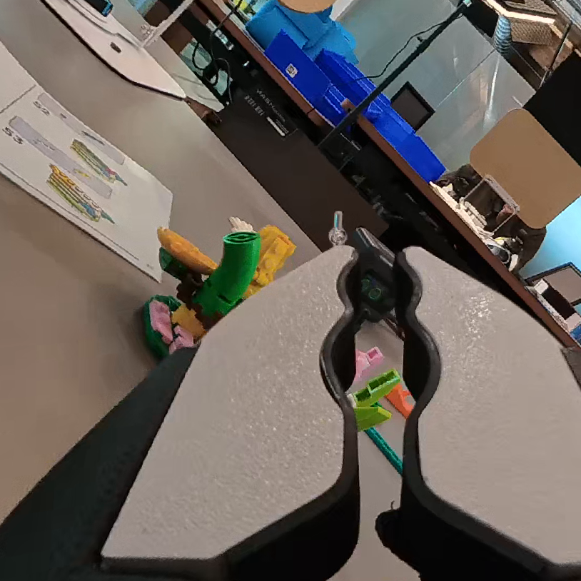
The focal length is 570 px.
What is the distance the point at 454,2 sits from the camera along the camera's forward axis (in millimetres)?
4022

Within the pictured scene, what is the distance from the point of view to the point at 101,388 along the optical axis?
0.677 feet

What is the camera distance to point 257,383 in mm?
90

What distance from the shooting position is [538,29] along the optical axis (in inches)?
67.11

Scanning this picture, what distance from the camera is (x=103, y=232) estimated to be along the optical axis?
290mm

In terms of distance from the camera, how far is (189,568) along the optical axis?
6.6 centimetres

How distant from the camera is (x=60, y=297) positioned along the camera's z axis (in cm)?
22.9

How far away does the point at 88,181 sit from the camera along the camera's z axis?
1.048 feet

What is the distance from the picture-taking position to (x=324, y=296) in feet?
0.353
